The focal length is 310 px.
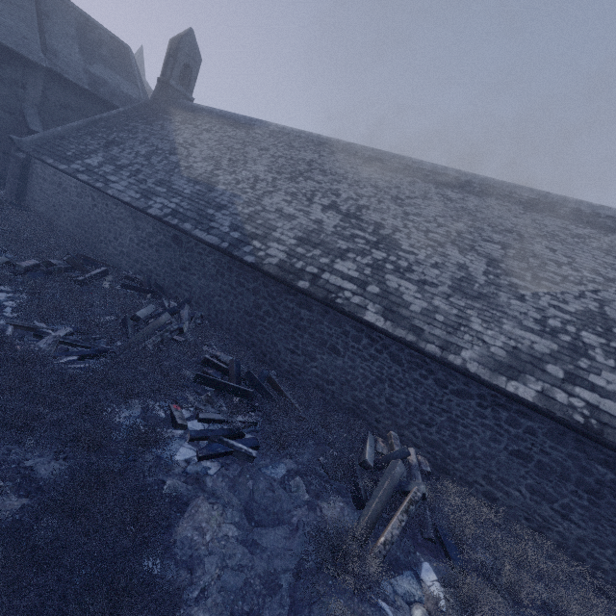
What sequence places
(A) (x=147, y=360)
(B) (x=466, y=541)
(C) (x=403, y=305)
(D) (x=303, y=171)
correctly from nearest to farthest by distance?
(B) (x=466, y=541) → (A) (x=147, y=360) → (C) (x=403, y=305) → (D) (x=303, y=171)

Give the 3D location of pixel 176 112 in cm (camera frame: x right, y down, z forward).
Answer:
(-777, -1159, 1822)

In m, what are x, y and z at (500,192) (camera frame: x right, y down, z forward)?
(7.43, -4.49, 11.92)

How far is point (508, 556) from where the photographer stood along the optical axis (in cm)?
562

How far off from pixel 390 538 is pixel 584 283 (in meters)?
8.59

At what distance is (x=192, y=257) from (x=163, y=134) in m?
9.74

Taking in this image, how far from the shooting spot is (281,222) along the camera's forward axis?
10719mm

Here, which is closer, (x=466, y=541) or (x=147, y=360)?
(x=466, y=541)

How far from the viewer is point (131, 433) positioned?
5.13 metres

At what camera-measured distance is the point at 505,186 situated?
472 inches

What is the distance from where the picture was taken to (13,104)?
1605 cm

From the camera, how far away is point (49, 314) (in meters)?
7.42

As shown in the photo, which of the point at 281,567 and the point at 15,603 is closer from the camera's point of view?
the point at 15,603

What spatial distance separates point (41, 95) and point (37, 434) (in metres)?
21.3

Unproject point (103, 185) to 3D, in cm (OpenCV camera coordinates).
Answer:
(-853, -512, 1285)

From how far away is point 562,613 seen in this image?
4.97 metres

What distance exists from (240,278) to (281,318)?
6.45 feet

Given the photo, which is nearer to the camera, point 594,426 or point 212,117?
point 594,426

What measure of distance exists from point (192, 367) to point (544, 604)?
8.11 m

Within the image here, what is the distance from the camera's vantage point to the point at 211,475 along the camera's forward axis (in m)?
5.09

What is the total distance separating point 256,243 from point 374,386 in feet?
18.8

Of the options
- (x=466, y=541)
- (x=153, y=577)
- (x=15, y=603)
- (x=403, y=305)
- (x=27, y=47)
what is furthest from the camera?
(x=27, y=47)

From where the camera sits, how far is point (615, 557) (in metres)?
5.96
